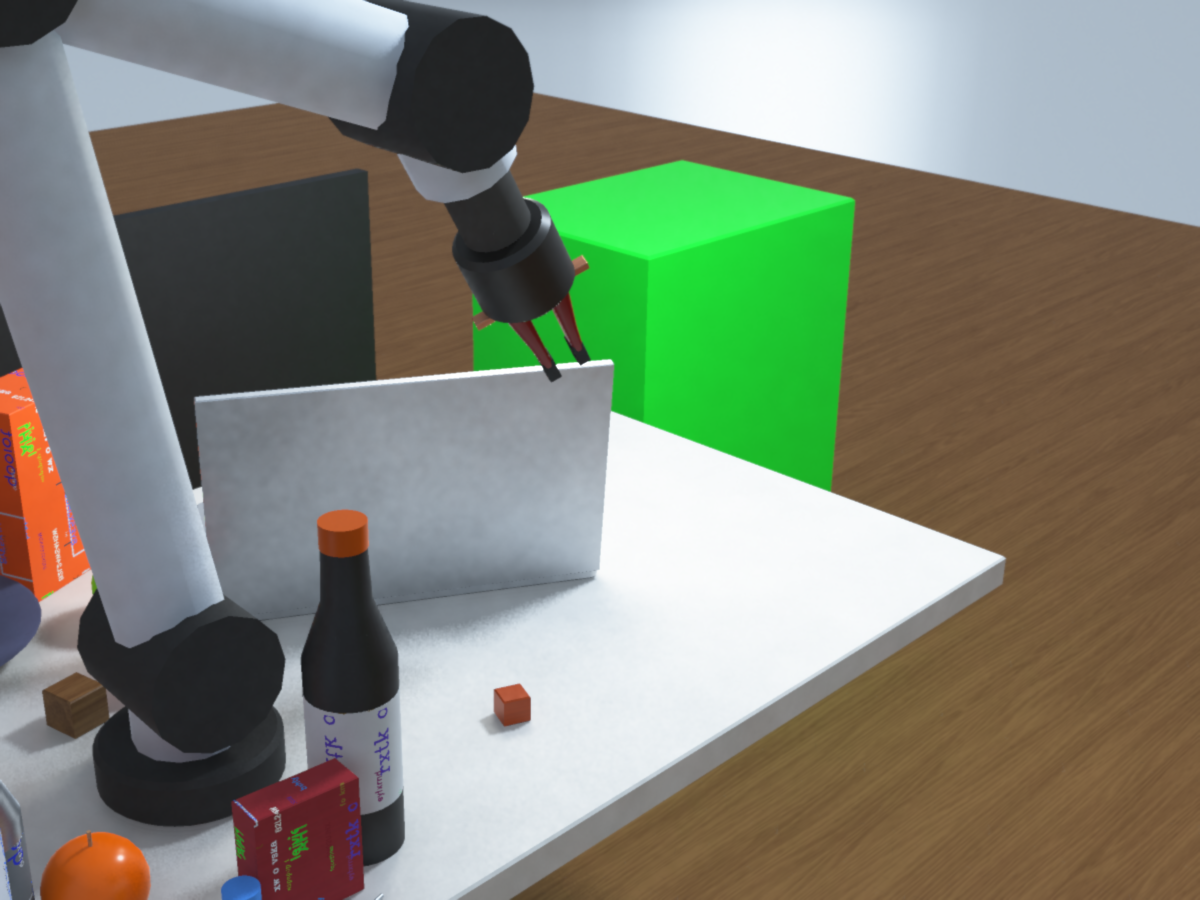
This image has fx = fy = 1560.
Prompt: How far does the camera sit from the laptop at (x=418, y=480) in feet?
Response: 4.1 feet

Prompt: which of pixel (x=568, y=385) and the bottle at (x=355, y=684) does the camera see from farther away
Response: Pixel (x=568, y=385)

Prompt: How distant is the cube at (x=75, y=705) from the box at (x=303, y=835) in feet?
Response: 0.9 feet

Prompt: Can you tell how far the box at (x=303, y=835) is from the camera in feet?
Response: 3.0 feet

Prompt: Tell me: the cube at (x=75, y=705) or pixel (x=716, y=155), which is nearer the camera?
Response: The cube at (x=75, y=705)

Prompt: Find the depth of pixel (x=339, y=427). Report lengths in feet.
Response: 4.0 feet

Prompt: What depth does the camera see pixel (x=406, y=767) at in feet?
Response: 3.6 feet

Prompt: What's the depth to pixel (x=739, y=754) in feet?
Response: 7.3 feet

